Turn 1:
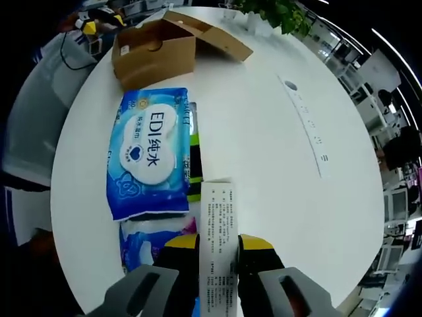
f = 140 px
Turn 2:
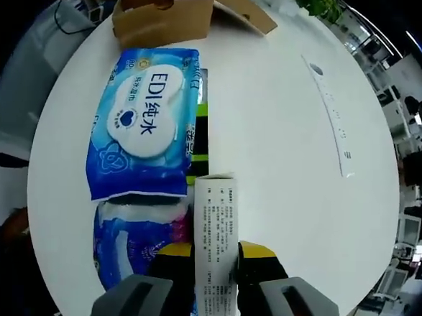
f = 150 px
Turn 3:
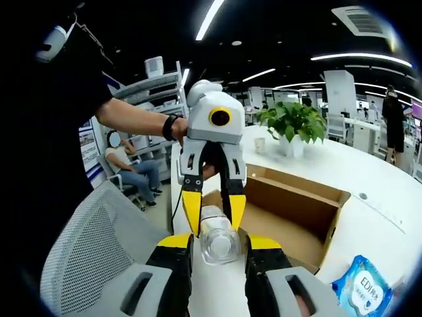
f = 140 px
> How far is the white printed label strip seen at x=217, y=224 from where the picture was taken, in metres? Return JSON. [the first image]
{"value_m": 0.090}
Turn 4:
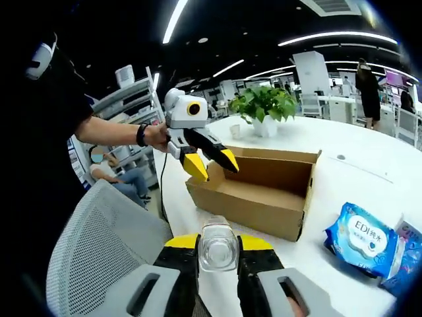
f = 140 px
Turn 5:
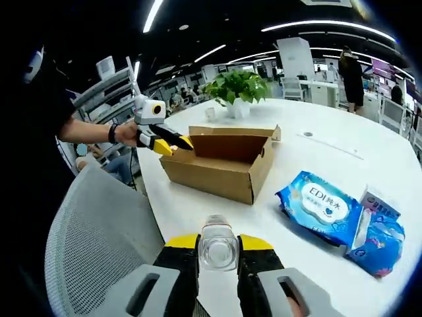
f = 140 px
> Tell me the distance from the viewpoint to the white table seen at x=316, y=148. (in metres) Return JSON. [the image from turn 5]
{"value_m": 0.379}
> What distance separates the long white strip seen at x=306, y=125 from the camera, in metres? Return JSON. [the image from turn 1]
{"value_m": 0.254}
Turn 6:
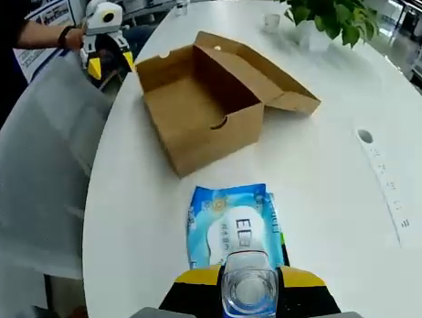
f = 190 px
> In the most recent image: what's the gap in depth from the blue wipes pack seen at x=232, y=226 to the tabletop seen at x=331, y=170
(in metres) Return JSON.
{"value_m": 0.065}
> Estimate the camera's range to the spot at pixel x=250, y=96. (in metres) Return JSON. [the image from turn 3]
{"value_m": 5.467}
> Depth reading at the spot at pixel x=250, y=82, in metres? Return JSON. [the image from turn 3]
{"value_m": 5.230}
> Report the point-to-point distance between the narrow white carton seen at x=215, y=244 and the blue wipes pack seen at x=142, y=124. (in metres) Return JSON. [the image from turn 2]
{"value_m": 0.114}
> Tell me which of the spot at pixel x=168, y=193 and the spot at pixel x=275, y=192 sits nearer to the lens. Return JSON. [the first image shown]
{"value": "spot at pixel x=168, y=193"}
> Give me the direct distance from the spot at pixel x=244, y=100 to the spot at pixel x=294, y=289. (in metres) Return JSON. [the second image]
{"value_m": 0.199}
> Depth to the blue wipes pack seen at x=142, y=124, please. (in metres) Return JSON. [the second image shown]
{"value_m": 0.125}
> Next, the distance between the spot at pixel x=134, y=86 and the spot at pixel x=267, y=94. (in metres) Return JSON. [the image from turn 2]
{"value_m": 0.173}
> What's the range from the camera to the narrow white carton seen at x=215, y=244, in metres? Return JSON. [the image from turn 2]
{"value_m": 0.082}
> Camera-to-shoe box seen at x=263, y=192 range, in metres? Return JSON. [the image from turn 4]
{"value_m": 0.366}
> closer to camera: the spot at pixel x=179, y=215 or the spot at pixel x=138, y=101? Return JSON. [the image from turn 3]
{"value": "spot at pixel x=179, y=215"}
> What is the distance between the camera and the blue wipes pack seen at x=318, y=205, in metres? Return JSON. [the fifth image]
{"value_m": 0.201}
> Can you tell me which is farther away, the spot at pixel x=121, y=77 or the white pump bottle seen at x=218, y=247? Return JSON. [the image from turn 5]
{"value": "spot at pixel x=121, y=77"}
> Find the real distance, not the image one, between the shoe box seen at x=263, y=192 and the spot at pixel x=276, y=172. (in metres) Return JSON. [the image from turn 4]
{"value_m": 0.065}
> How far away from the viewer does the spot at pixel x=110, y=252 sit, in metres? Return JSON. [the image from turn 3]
{"value_m": 0.160}
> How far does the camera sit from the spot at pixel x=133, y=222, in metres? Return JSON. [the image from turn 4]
{"value_m": 0.265}
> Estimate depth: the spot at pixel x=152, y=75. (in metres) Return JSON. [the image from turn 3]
{"value_m": 1.756}
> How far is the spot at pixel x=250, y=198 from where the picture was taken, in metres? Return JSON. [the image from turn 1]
{"value_m": 0.188}
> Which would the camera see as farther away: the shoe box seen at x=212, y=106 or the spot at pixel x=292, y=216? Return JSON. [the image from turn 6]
{"value": "shoe box seen at x=212, y=106"}
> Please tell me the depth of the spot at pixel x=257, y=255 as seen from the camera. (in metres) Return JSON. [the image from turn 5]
{"value_m": 0.071}
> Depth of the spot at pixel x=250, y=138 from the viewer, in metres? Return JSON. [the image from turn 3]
{"value_m": 1.153}
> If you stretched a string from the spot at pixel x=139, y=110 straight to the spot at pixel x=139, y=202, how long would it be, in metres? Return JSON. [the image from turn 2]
{"value_m": 0.082}
